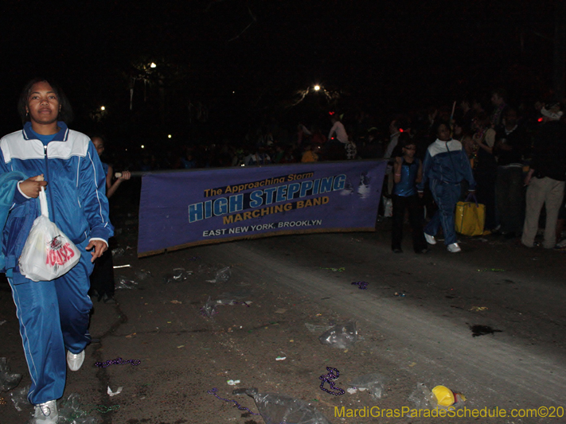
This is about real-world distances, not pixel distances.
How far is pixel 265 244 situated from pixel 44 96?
19.3 feet

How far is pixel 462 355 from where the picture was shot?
4.23 meters

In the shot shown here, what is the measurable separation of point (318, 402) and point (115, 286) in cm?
389

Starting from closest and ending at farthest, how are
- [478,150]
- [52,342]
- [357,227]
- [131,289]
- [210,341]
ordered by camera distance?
[52,342] → [210,341] → [131,289] → [357,227] → [478,150]

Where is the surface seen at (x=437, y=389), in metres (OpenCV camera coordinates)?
(1.08, 1.24, 3.53)

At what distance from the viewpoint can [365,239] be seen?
9.08m

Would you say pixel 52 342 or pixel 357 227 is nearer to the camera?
pixel 52 342

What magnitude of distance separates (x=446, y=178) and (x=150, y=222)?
465 centimetres

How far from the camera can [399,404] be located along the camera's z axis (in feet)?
11.3

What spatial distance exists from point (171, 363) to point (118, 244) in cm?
577

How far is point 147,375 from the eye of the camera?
395cm

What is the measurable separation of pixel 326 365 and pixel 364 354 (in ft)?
1.29

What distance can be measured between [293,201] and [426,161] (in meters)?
2.38

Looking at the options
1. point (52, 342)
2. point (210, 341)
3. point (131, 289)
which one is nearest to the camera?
point (52, 342)

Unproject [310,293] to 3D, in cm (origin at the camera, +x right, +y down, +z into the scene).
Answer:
(33, 97, 593)

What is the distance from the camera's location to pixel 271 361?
4.16 metres

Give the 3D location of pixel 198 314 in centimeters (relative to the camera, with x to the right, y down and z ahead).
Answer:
(-91, 110, 535)

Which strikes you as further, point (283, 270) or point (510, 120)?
point (510, 120)

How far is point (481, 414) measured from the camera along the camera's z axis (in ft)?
11.0

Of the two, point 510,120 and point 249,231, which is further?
point 510,120

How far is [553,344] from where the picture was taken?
14.6ft

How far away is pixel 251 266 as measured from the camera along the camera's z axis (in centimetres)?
735

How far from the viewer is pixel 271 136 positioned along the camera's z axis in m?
19.4
